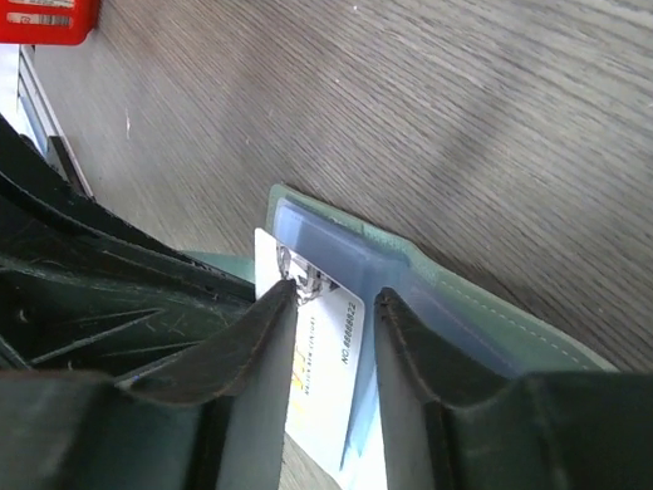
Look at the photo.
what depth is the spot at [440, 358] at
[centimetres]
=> 8.7 cm
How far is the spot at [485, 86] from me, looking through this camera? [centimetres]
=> 13.5 cm
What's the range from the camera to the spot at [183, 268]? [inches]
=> 7.1 in
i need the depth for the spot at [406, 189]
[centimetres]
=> 16.1 cm
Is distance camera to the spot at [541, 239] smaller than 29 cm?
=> yes
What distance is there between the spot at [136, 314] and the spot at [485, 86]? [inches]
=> 5.5 in
